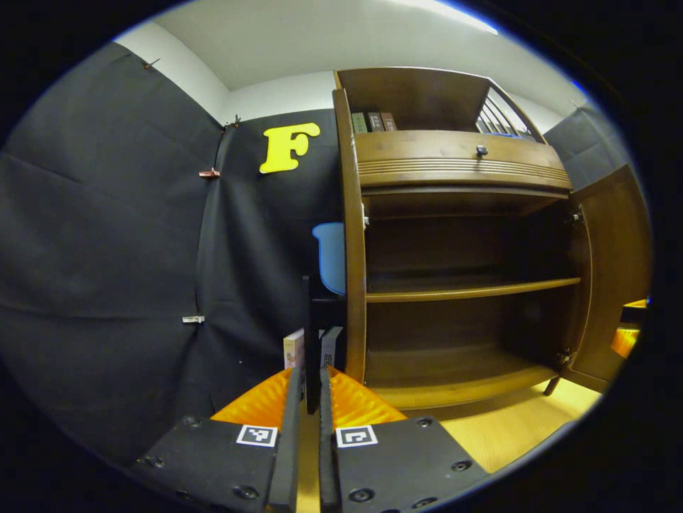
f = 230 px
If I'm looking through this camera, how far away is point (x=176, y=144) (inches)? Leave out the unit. 24.1
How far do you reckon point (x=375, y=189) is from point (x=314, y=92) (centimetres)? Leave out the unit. 133.5
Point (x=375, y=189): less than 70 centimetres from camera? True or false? true
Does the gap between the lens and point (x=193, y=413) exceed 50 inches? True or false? false
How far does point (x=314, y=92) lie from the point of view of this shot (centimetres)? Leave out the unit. 115.5
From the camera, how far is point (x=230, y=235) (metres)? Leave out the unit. 0.856
